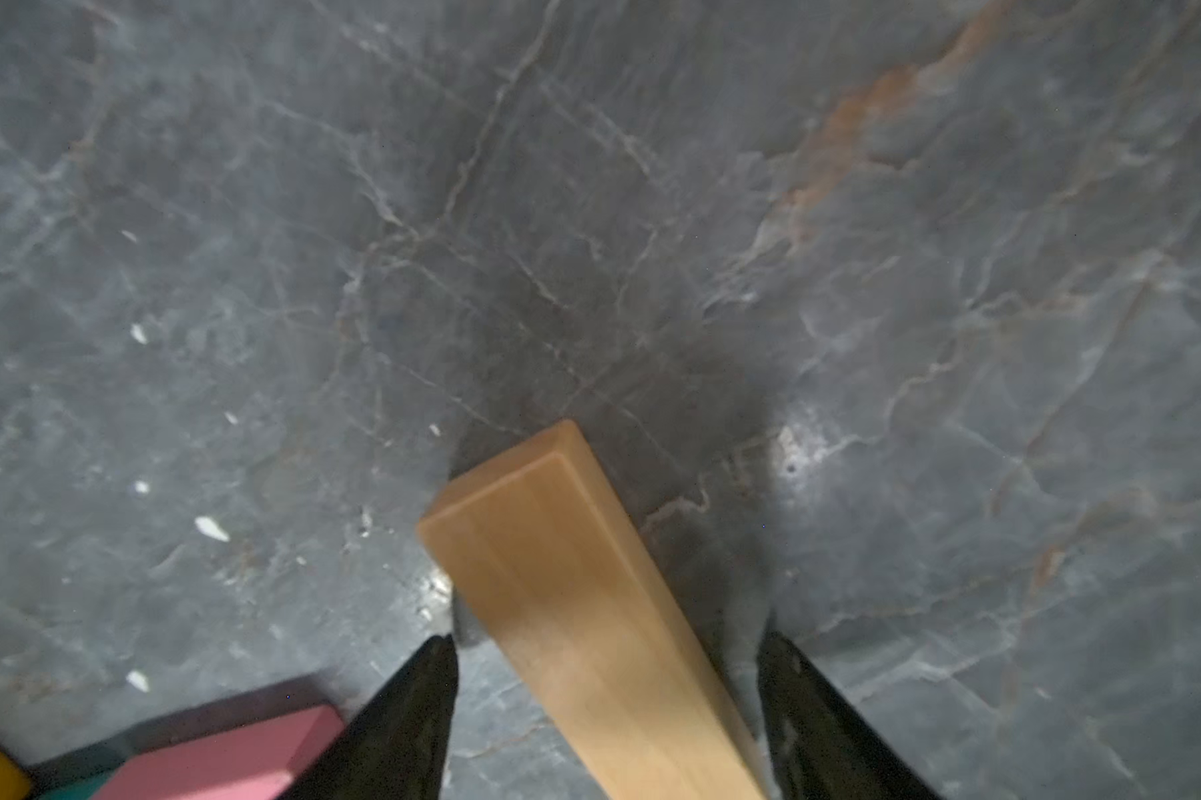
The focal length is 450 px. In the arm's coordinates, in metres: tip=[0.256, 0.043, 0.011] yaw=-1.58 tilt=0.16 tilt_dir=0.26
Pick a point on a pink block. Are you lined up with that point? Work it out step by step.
Pink block: at (239, 765)
Going straight down, the gripper lands at: (623, 656)
Offset right in the picture ≈ -0.086 m
Offset up in the picture ≈ -0.026 m
Picture right, in the arm's axes = (cos(yaw), sin(yaw)) = (cos(-1.58), sin(-1.58)) = (-0.009, -1.000)
Picture up, in the arm's axes = (-sin(yaw), cos(yaw)) = (1.000, -0.009)
Move = offset right × picture right + offset up × picture up = -0.086 × (-0.009, -1.000) + (-0.026) × (1.000, -0.009) = (-0.025, 0.086) m
Target = tip + move = (0.256, 0.043) + (-0.025, 0.086) = (0.231, 0.129) m
Length of the move = √((-0.025)² + 0.086²) = 0.090 m
Lined up (within 0.02 m)? 0.090 ≥ 0.02, so no
